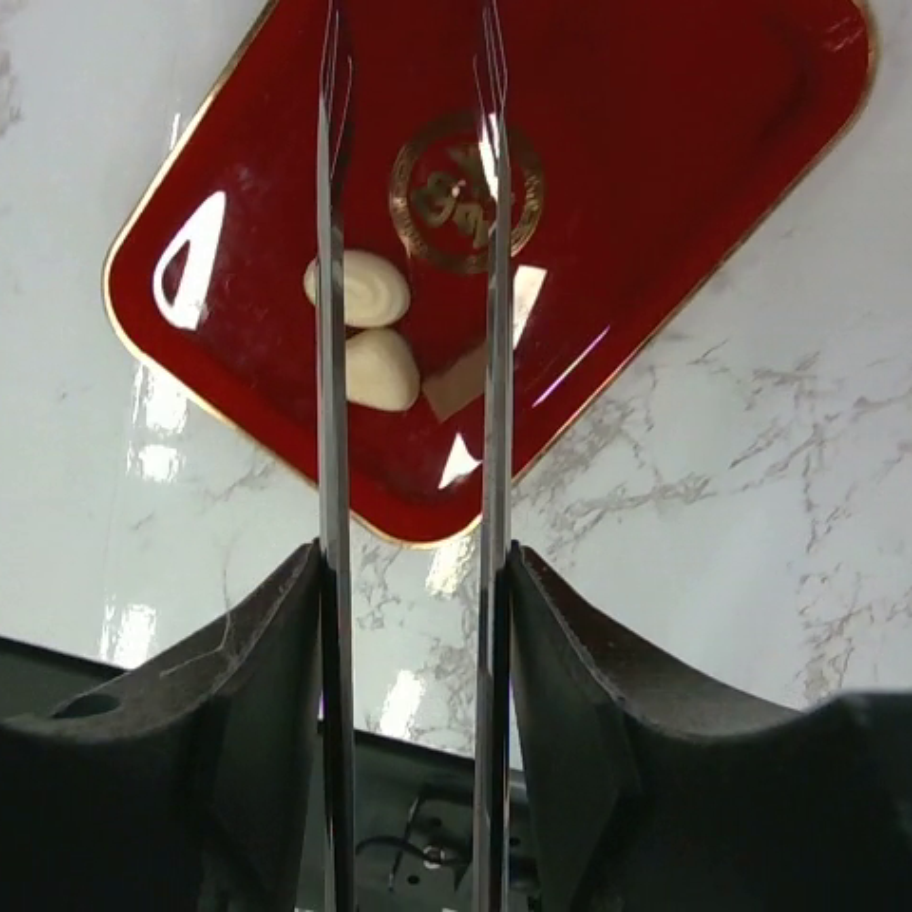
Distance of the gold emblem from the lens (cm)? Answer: About 26.7 centimeters from the camera.
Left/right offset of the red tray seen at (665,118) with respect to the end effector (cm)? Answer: I'd say 8.7 centimeters to the right.
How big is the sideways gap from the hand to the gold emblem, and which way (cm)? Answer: Around 0.9 centimeters to the right.
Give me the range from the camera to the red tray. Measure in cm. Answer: 25.4 centimeters, roughly.
